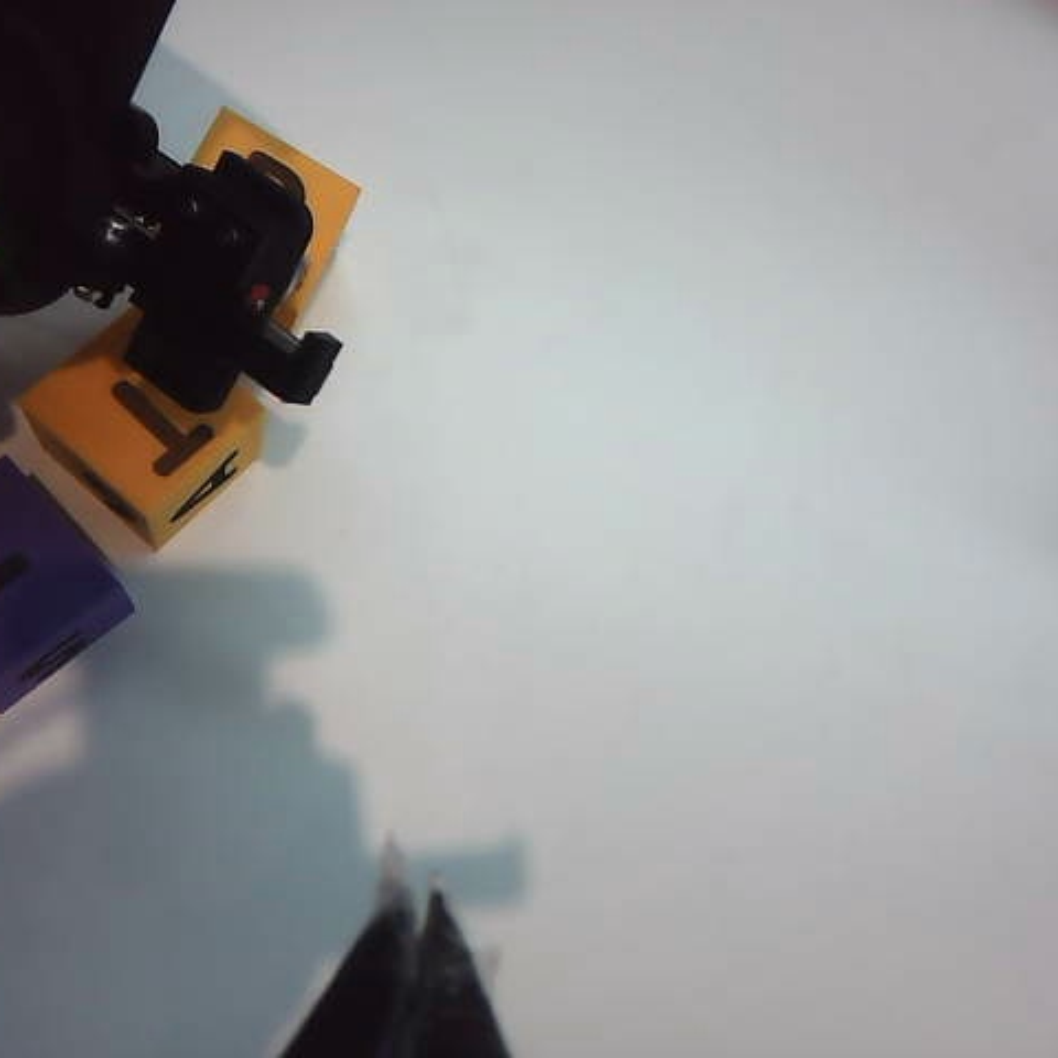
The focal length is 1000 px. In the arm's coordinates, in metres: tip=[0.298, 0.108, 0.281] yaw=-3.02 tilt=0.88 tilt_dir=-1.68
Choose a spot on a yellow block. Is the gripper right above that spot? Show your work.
Yellow block: pixel (153, 457)
Where the gripper would land: (277, 854)
Offset right in the image ≈ -0.051 m
Offset up in the image ≈ 0.114 m
Image right, in the arm's axes = (cos(yaw), sin(yaw)) = (cos(-3.02), sin(-3.02)) = (-0.993, -0.121)
Image up, in the arm's axes = (-sin(yaw), cos(yaw)) = (0.121, -0.993)
Move = offset right × image right + offset up × image up = -0.051 × (-0.993, -0.121) + 0.114 × (0.121, -0.993) = (0.064, -0.107) m
New position = tip + move = (0.298, 0.108) + (0.064, -0.107) = (0.362, 0.001) m
Distance to move = √(0.064² + (-0.107)²) = 0.125 m
Lined up (within 0.02 m)? 0.125 ≥ 0.02, so no
